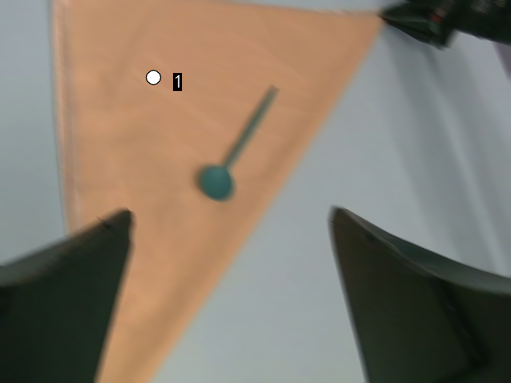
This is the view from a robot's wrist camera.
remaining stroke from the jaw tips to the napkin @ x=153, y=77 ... 258 mm
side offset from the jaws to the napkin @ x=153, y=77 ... left: 91 mm
